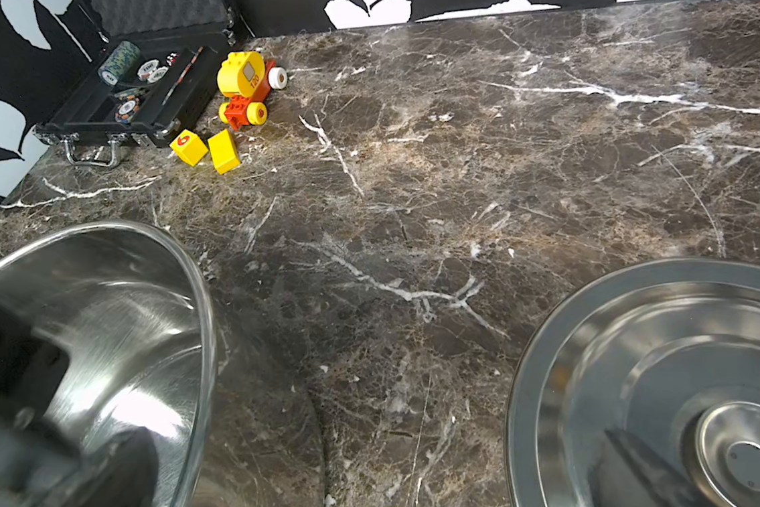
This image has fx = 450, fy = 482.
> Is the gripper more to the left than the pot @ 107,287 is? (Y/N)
N
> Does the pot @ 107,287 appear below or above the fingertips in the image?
above
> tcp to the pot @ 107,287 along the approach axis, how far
18.1 cm
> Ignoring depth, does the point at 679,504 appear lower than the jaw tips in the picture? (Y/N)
Y
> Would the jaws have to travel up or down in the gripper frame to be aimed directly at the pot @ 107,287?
down
